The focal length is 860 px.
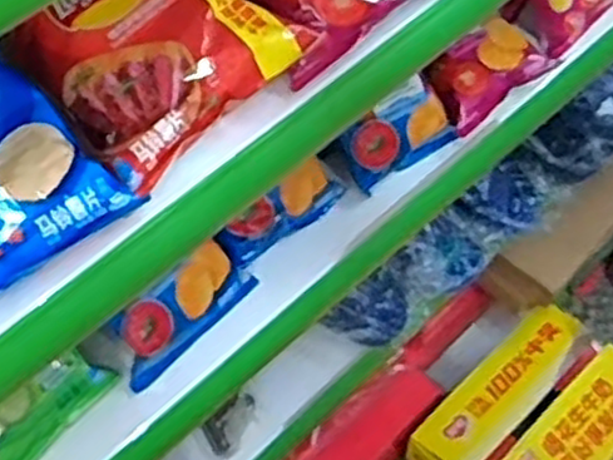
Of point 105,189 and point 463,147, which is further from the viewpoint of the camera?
point 463,147

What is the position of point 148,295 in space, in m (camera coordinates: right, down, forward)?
(-0.131, 0.052, 0.723)

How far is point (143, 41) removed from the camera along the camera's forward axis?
52.3 centimetres

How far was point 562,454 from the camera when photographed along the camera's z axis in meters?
1.194

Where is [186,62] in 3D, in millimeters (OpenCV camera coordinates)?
(-74, -103, 520)

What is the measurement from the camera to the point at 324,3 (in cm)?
56.5

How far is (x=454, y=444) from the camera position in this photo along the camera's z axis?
119.1 cm

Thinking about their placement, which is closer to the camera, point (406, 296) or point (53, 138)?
point (53, 138)

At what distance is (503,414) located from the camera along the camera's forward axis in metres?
1.223

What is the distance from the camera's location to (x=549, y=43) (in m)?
0.936

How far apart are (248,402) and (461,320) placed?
1.365ft

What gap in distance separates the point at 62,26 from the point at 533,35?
60.3cm

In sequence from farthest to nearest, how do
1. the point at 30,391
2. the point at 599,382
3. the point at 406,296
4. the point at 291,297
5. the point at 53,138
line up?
the point at 599,382, the point at 406,296, the point at 291,297, the point at 30,391, the point at 53,138

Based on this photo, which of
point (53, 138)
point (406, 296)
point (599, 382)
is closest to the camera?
point (53, 138)

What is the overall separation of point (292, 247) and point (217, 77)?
0.314 metres

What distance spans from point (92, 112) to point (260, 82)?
0.350ft

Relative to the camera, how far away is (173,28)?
52.5cm

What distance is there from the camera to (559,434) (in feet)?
3.937

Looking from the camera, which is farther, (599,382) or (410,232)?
(599,382)

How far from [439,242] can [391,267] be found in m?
0.073

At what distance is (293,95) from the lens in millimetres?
584

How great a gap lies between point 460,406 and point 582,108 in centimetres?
43.2

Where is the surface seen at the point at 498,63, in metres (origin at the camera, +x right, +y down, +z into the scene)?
(0.194, -0.170, 0.869)
